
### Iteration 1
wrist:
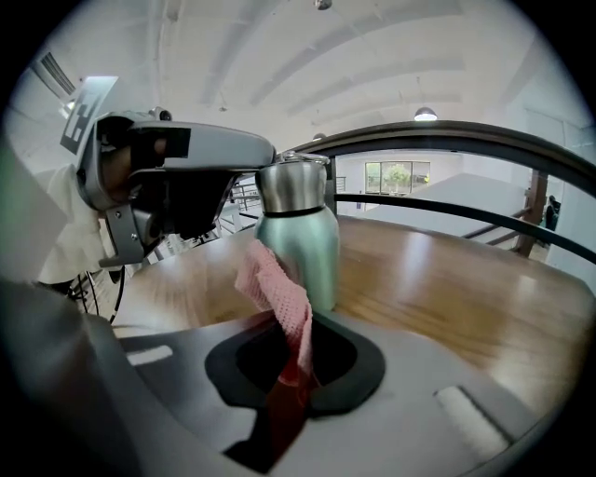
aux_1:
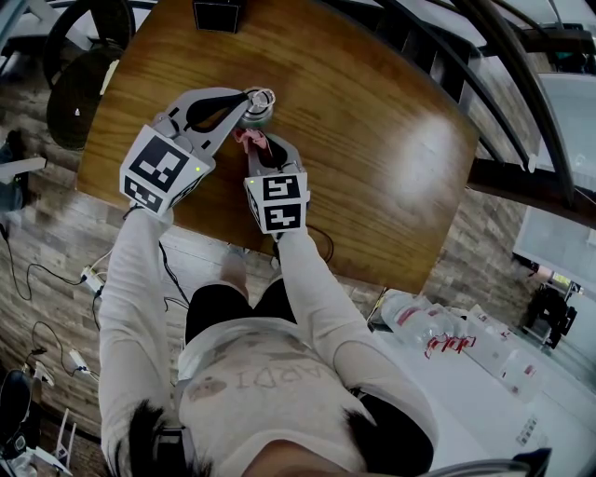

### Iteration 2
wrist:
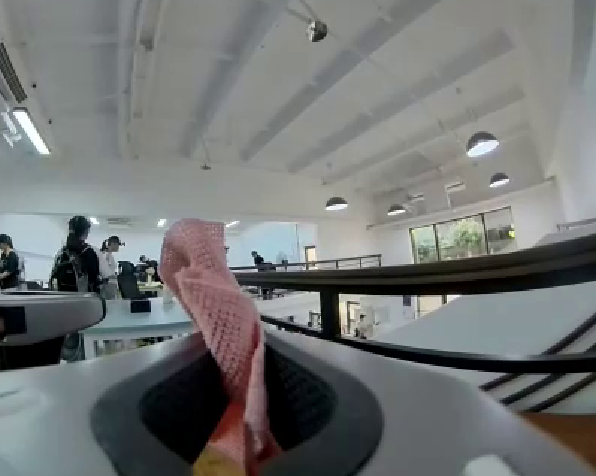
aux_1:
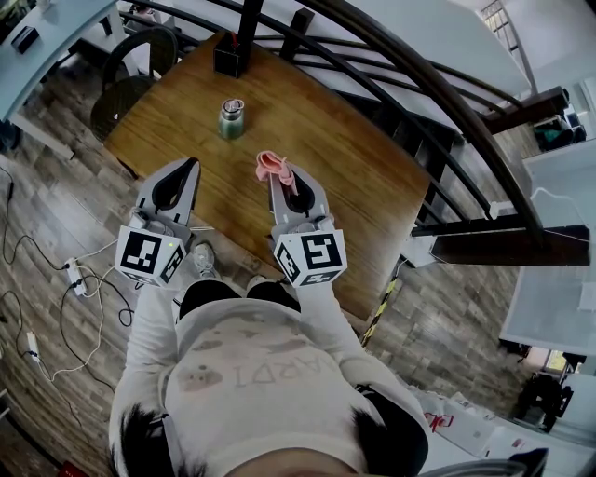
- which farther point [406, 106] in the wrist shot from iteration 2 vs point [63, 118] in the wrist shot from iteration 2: point [406, 106] in the wrist shot from iteration 2
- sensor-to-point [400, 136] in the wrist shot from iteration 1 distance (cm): 30
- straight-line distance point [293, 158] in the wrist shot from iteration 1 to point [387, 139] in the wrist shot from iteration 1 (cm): 45
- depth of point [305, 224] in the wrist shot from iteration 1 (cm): 9
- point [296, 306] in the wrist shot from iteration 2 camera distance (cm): 603
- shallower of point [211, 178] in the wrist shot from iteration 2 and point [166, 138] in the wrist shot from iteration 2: point [166, 138] in the wrist shot from iteration 2
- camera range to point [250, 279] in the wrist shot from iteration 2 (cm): 122
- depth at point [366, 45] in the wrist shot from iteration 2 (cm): 265
